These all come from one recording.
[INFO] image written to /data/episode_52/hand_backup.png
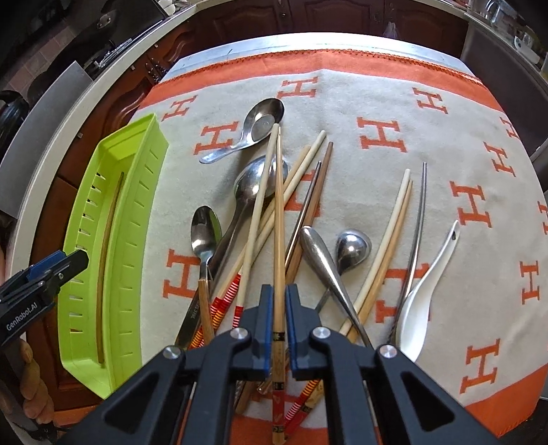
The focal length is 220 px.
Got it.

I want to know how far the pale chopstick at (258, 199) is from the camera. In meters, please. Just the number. 0.162
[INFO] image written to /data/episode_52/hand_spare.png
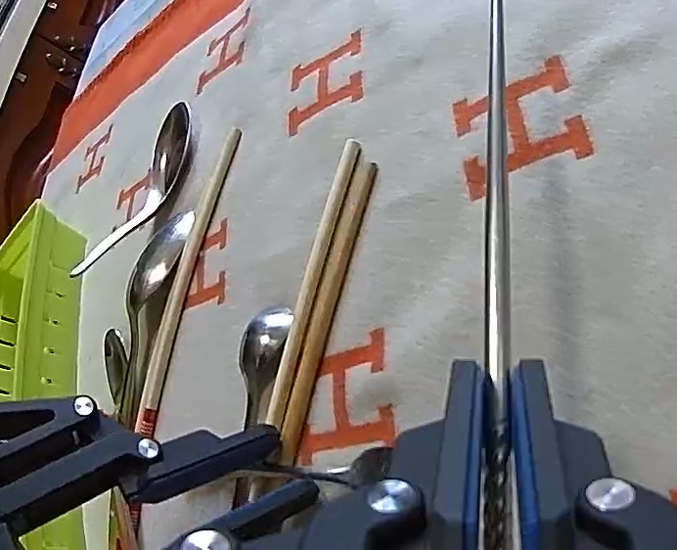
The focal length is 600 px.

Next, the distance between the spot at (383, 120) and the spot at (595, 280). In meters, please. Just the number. 0.118
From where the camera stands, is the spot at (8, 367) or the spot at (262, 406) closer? spot at (262, 406)
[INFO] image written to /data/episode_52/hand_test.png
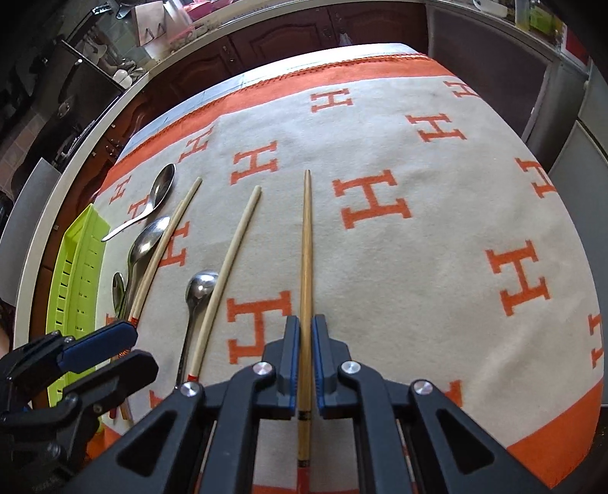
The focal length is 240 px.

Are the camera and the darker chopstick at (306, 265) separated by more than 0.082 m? yes
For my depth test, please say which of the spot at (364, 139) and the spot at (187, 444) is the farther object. spot at (364, 139)
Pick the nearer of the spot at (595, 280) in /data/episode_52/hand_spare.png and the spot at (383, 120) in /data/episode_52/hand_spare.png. spot at (595, 280) in /data/episode_52/hand_spare.png
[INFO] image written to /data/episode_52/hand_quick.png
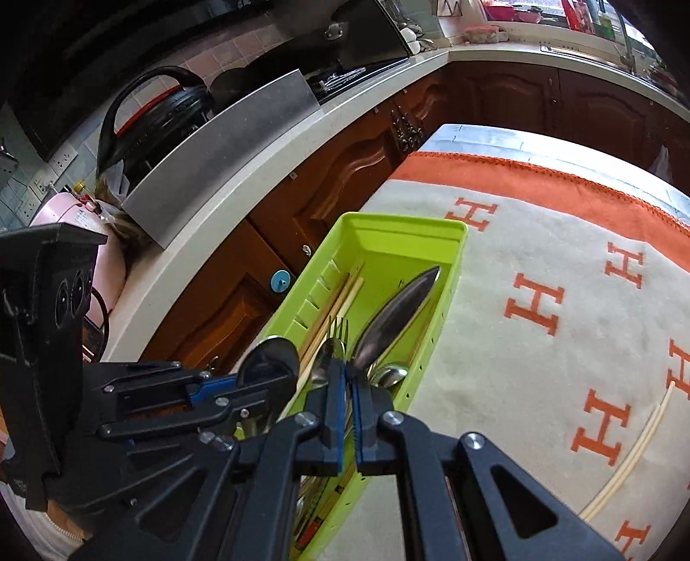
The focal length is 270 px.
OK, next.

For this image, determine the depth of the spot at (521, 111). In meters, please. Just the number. 0.532
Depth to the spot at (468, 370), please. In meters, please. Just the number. 0.166
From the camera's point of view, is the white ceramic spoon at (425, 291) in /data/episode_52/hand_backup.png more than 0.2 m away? no
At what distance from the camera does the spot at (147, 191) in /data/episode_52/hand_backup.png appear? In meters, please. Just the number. 0.199
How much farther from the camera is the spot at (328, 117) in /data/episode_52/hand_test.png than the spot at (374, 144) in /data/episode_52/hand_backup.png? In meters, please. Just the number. 0.030
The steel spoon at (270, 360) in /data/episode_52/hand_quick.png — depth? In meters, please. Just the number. 0.149
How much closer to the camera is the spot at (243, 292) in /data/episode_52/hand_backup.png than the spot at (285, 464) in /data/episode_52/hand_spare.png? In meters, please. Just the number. 0.065
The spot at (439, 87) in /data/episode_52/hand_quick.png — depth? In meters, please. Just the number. 0.548
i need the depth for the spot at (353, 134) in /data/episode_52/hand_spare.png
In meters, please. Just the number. 0.250
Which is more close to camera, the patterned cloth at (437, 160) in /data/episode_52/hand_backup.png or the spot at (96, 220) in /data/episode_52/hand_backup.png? patterned cloth at (437, 160) in /data/episode_52/hand_backup.png
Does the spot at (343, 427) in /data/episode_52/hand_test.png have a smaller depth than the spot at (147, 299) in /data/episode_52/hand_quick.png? yes
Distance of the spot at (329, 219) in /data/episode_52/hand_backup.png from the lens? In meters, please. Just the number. 0.164
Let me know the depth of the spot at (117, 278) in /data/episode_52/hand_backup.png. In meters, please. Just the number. 0.146
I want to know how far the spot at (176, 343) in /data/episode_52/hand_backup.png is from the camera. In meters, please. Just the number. 0.147
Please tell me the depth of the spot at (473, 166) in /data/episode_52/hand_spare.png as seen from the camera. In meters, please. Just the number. 0.201
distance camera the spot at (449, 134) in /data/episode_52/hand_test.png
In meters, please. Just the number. 0.164
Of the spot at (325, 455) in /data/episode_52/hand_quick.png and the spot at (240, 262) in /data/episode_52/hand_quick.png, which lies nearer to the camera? spot at (325, 455) in /data/episode_52/hand_quick.png
